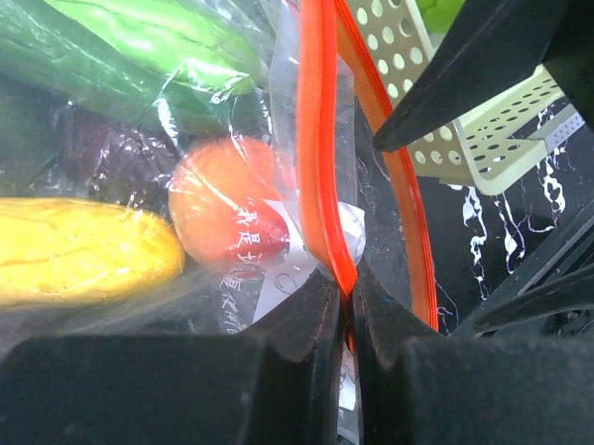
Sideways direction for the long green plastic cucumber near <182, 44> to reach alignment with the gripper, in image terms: right.
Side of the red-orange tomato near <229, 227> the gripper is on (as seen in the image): right
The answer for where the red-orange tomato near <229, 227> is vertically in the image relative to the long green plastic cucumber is down.
